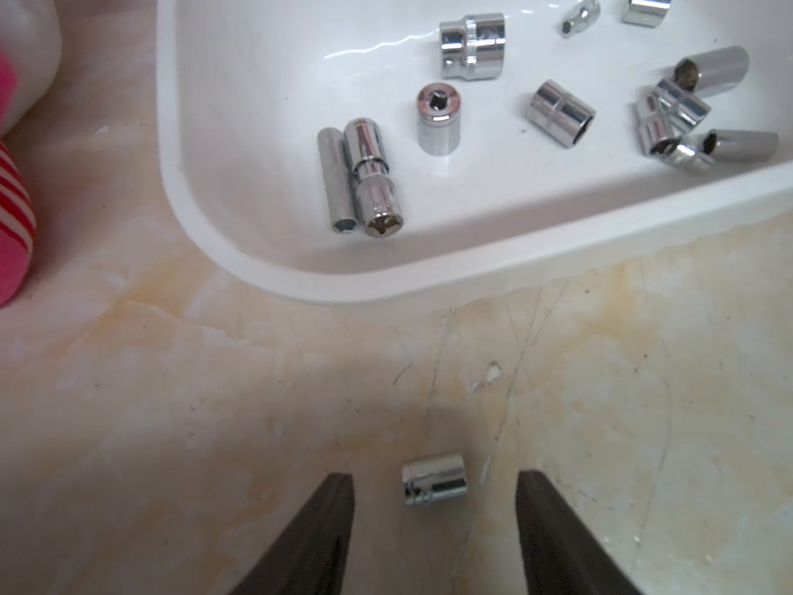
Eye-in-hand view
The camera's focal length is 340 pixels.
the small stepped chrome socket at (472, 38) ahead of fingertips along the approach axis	13 centimeters
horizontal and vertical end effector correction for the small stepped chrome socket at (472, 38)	right: 2 centimeters, up: 12 centimeters
